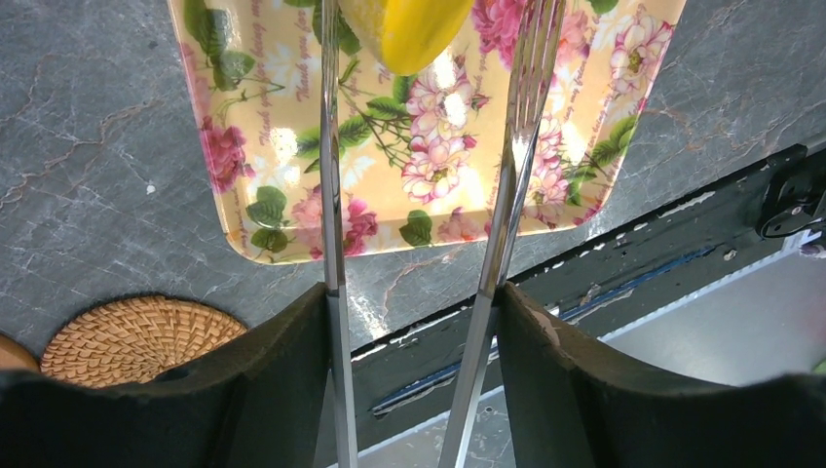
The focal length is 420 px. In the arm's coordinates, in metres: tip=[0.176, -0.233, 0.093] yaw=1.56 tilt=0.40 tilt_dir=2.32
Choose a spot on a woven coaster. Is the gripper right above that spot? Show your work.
Woven coaster: at (138, 335)
Where the gripper would land: (367, 183)
Error right in the picture ~ -0.130 m
Error up in the picture ~ -0.070 m
Picture right, in the arm's axes = (cos(yaw), sin(yaw)) = (cos(1.56), sin(1.56)) = (0.011, 1.000)
Picture up, in the arm's axes = (-sin(yaw), cos(yaw)) = (-1.000, 0.011)
Move = error right * picture right + error up * picture up = -0.130 * (0.011, 1.000) + (-0.070) * (-1.000, 0.011) = (0.069, -0.131) m
Target = tip + move = (0.176, -0.233) + (0.069, -0.131) = (0.245, -0.364) m
Length of the move = sqrt(0.069**2 + (-0.131)**2) = 0.148 m
Lined up (within 0.02 m)? 0.148 >= 0.02, so no
